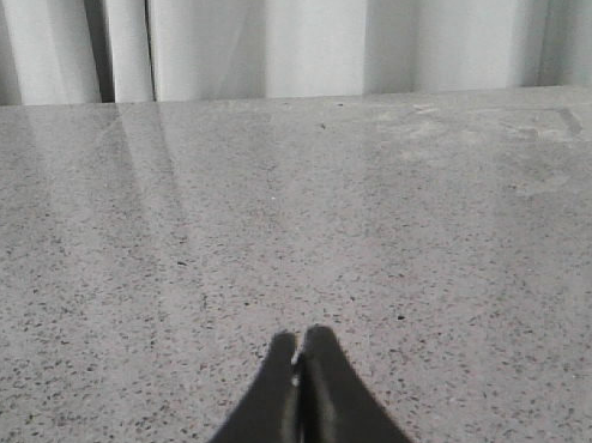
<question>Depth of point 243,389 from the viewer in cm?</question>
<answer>roughly 23.7 centimeters</answer>
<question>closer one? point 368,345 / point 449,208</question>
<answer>point 368,345</answer>
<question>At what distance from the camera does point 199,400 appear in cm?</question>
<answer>roughly 23.3 centimeters</answer>
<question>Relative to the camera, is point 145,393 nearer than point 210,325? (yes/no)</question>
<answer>yes</answer>
